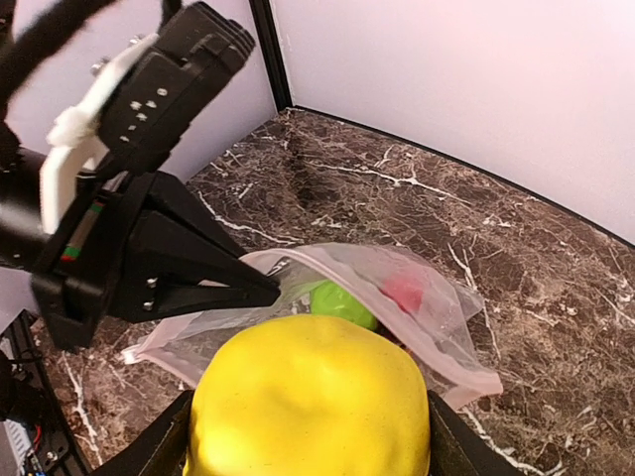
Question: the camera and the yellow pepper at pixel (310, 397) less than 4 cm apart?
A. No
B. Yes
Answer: A. No

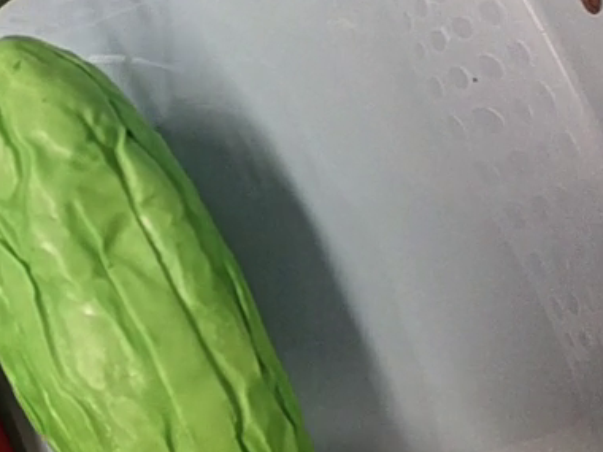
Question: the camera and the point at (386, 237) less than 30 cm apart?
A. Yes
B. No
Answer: A. Yes

